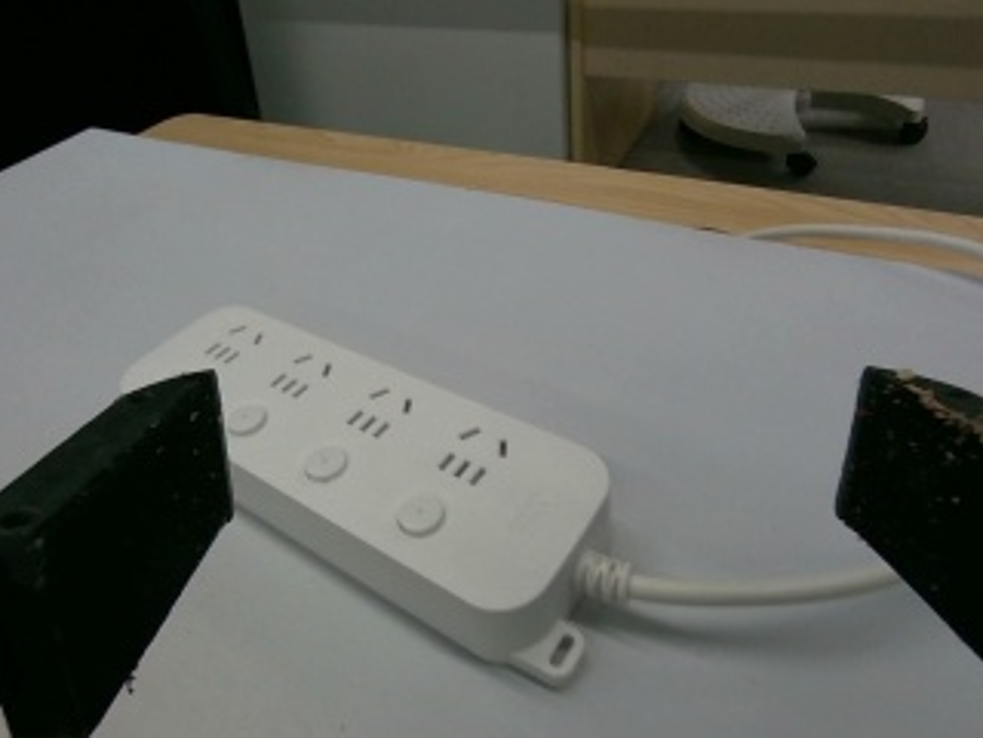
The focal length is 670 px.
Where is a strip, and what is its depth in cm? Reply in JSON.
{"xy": [376, 462], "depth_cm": 22.7}
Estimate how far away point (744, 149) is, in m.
1.73
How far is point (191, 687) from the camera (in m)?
0.21
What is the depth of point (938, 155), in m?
1.66
